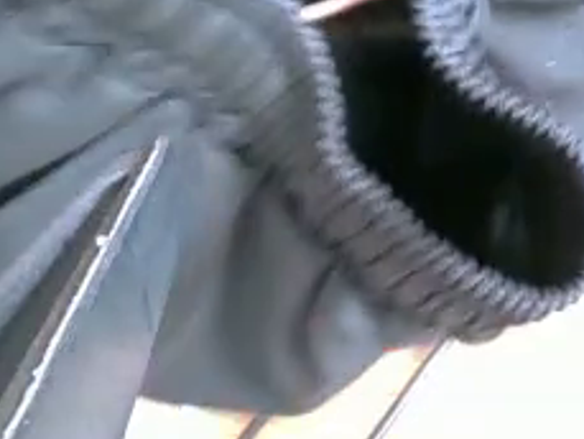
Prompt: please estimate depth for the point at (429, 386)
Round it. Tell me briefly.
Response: The point at (429, 386) is at a depth of 1.3 m.

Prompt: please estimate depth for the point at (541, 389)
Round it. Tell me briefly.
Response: The depth of the point at (541, 389) is 1.2 m.

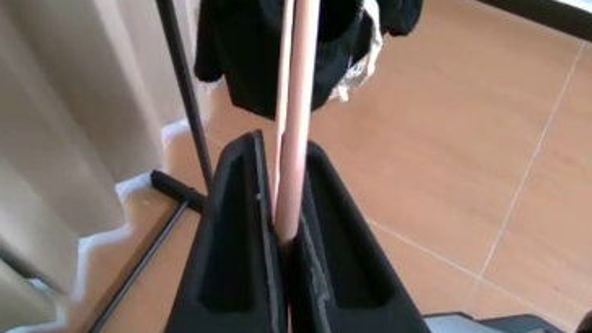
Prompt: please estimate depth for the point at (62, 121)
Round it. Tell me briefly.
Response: The point at (62, 121) is at a depth of 1.0 m.

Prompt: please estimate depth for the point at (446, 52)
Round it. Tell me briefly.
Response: The depth of the point at (446, 52) is 1.6 m.

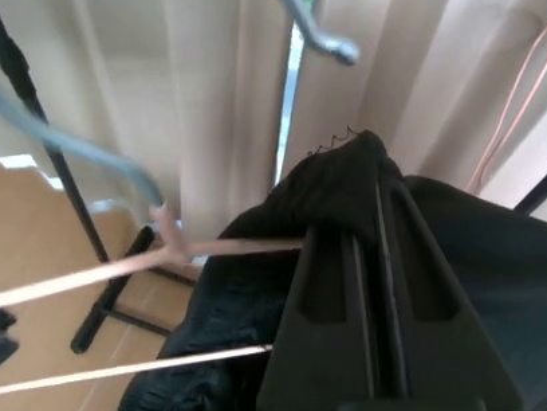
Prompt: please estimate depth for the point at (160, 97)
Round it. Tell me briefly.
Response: The point at (160, 97) is at a depth of 0.9 m.

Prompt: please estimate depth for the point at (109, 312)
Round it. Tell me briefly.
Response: The depth of the point at (109, 312) is 1.3 m.

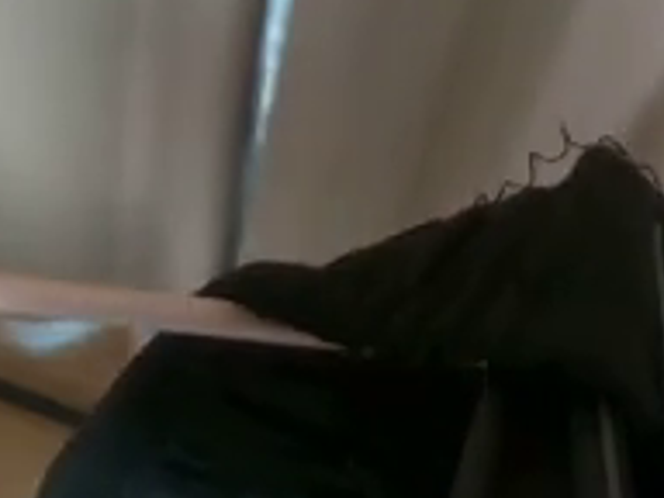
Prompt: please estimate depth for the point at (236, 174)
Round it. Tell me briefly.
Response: The point at (236, 174) is at a depth of 1.0 m.

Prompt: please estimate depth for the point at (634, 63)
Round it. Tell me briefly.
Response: The depth of the point at (634, 63) is 0.8 m.

